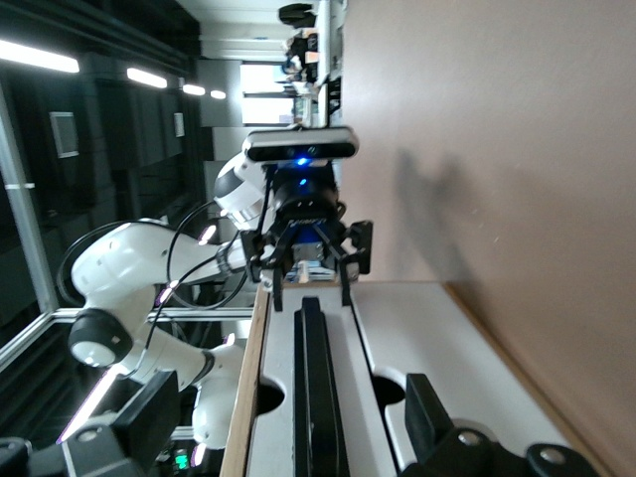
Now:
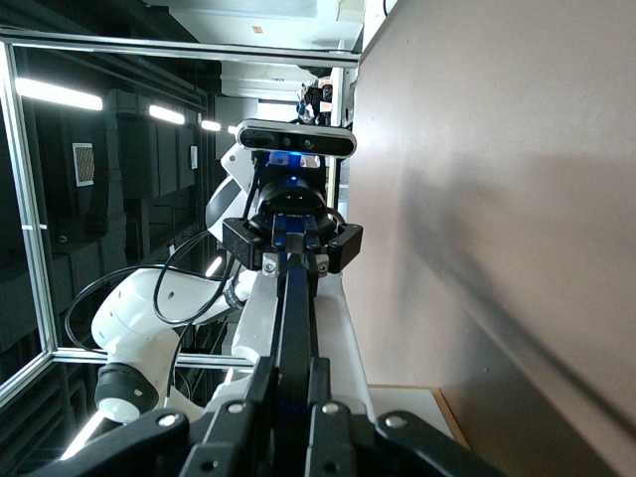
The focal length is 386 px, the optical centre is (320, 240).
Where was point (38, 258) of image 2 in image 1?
[29, 219]
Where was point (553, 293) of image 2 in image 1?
[569, 127]
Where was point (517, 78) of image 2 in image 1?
out of view
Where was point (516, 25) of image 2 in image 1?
out of view
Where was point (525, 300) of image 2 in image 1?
[538, 150]
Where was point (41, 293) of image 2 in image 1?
[35, 255]
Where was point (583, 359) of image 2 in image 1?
[604, 177]
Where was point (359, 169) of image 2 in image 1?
[351, 107]
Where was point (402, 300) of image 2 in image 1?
[404, 215]
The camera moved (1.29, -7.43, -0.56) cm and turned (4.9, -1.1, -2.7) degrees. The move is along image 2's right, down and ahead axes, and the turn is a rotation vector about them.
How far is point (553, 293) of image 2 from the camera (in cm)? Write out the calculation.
In image 1: (569, 127)
Lens distortion: small
With the camera's turn undone = (569, 127) rotated by (-4.9, 1.1, 2.7) degrees = (579, 173)
Parallax in y = 173 - 293 = -120 px
Pixels from centre = 173 - 240 = -67 px
Depth = (focal length * move down - pixels from centre * move ahead) / parallax = (386 * (-7.43) - (-67) * (-0.56)) / (-120) = (-2867.98 - 37.52) / (-120) = -2905.5 / (-120) = 24.2 cm
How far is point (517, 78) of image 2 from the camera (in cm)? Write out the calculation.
In image 1: out of view, so can't triangulate
Depth ~ 29.3 cm
